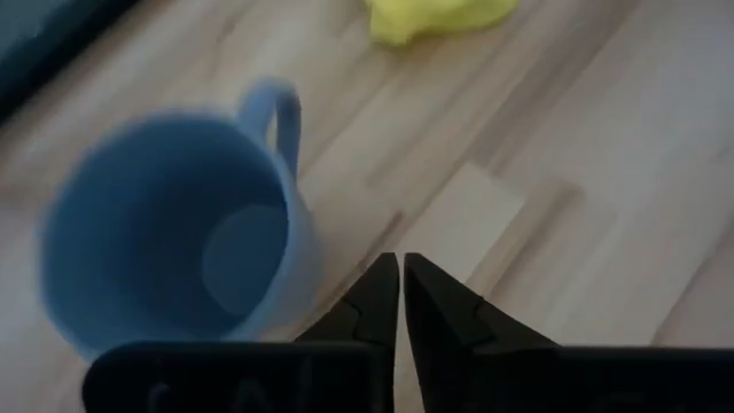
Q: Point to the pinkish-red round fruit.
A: not visible
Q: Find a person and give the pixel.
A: not in frame
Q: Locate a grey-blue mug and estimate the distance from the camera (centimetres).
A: 172,224, 17.8 centimeters
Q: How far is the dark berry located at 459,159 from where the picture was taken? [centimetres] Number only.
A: no dark berry visible
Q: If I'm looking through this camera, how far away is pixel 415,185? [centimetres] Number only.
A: 21.8
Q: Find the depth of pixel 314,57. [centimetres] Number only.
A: 24.3
